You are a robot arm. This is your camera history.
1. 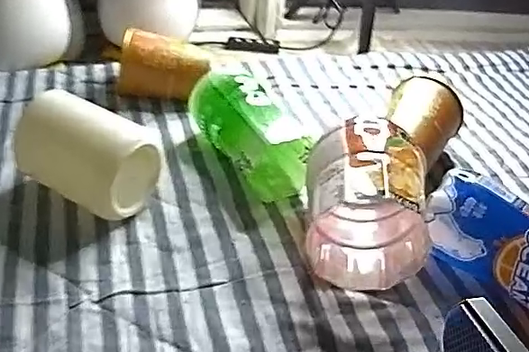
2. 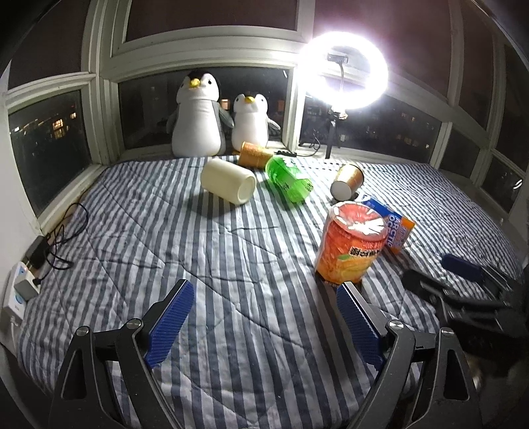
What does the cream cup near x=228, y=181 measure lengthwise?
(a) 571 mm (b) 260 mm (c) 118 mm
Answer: c
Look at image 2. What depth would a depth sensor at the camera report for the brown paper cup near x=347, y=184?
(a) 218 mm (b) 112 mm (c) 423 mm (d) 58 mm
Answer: c
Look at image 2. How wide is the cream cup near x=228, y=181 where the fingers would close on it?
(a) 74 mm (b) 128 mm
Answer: a
